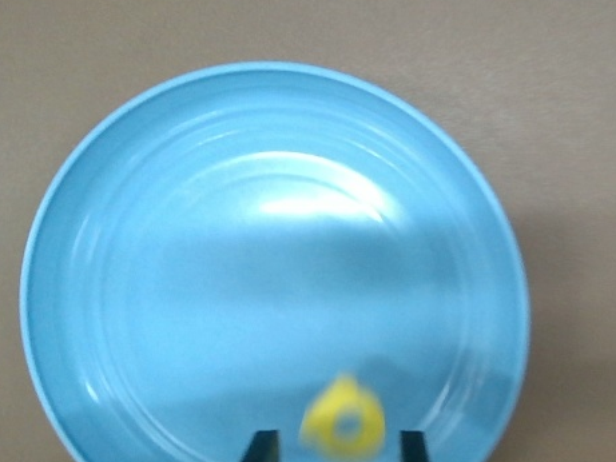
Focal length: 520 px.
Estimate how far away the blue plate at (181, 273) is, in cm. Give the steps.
Actual size ≈ 19.8 cm
Edge pixels: (34, 222), (518, 392)
Size in pixels = sqrt((518 - 34)^2 + (392 - 222)^2) = 513 px
Depth = focal length * actual size / size in pixels = 520 * 19.8 / 513 = 20.1 cm
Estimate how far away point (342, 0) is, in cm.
20.9
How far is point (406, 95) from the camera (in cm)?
21.3
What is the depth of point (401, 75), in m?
0.21
